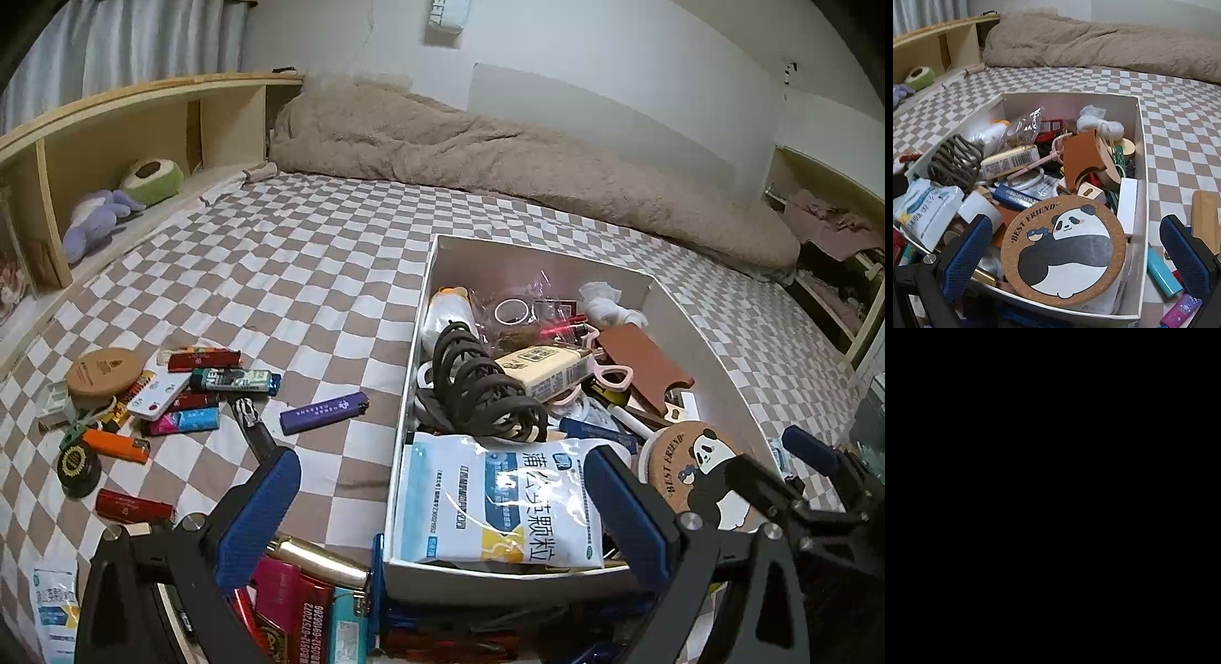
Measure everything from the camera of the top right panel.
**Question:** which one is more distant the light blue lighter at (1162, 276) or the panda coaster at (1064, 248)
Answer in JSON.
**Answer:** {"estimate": "light blue lighter"}

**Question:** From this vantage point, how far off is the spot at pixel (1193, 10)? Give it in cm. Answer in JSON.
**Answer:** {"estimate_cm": 66.0}

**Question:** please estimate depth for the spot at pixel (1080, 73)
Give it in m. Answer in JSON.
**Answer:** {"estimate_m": 0.779}

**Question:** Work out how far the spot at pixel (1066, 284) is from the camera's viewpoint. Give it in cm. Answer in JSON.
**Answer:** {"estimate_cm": 11.5}

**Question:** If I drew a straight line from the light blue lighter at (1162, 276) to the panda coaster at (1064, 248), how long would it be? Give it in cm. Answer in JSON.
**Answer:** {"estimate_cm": 12.5}

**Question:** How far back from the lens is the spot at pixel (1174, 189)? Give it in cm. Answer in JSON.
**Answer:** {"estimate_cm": 28.1}

